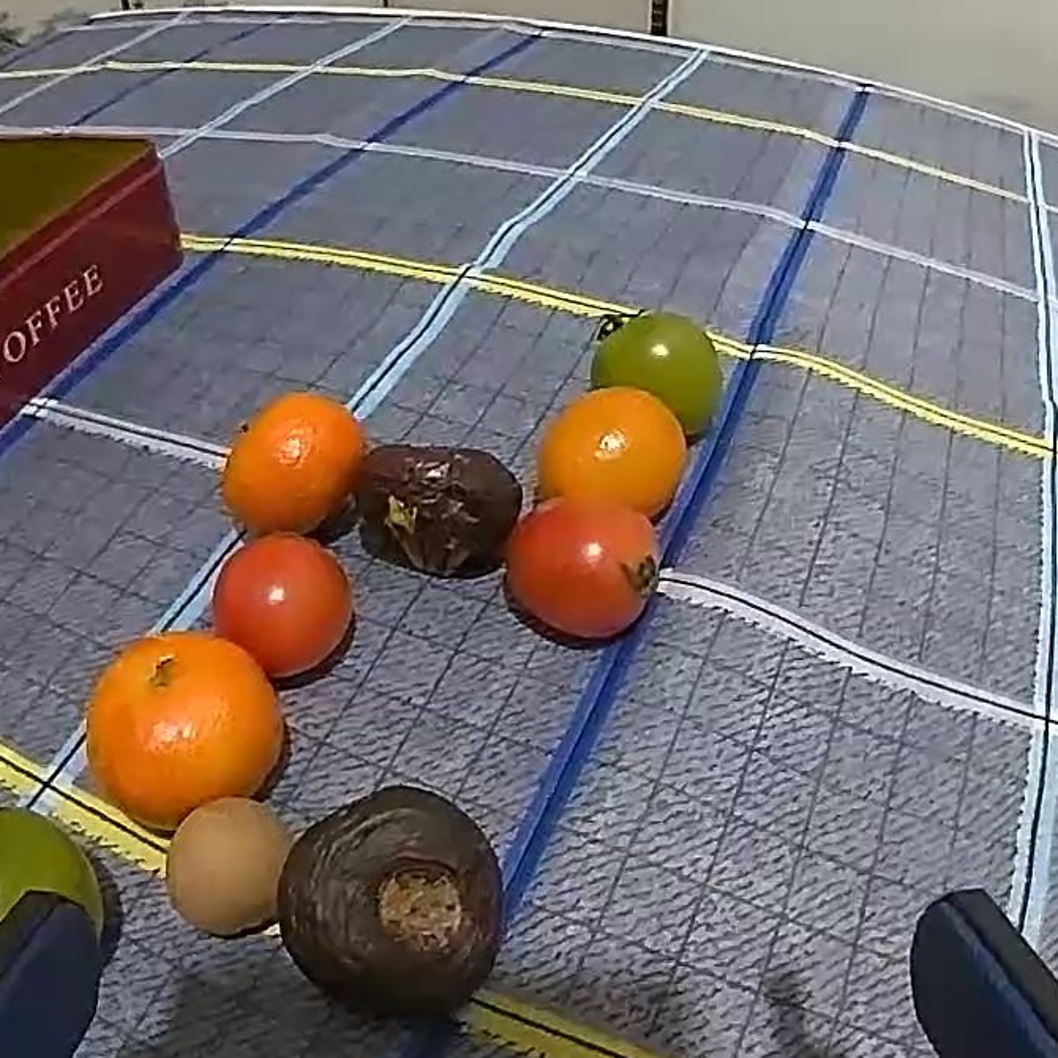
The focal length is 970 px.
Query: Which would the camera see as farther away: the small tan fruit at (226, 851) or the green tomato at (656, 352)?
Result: It would be the green tomato.
